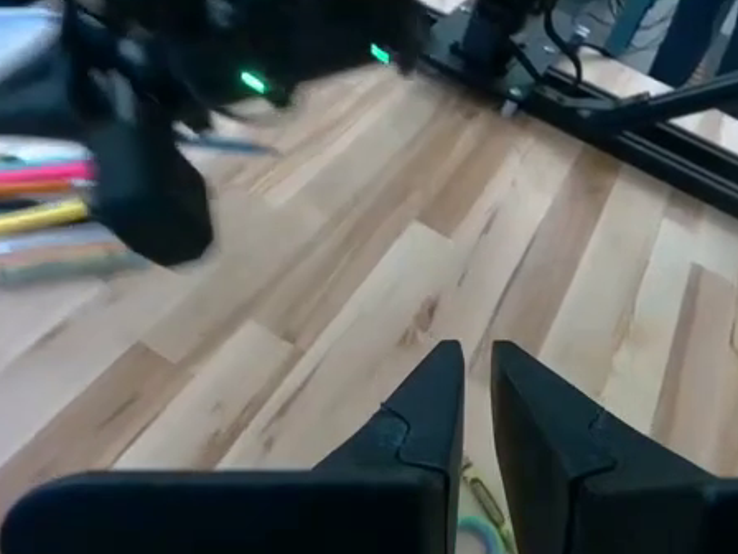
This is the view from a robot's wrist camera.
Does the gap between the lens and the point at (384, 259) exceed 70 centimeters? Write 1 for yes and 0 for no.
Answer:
0
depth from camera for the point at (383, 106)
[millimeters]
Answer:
Maybe 507 millimeters.
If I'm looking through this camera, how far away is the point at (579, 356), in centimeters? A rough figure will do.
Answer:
It's about 37 centimeters away.
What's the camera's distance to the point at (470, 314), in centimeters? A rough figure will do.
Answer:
Estimated at 38 centimeters.
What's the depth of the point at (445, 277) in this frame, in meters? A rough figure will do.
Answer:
It's 0.40 meters away.
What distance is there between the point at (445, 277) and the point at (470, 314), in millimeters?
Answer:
~35 millimeters
